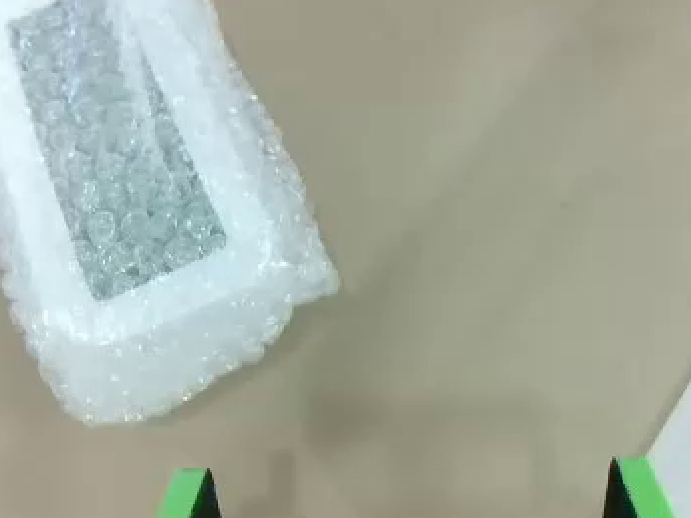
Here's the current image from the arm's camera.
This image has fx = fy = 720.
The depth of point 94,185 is 20.2 cm.
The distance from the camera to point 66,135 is 20.7 cm.
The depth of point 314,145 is 27.7 cm.
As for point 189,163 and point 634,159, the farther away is point 634,159.
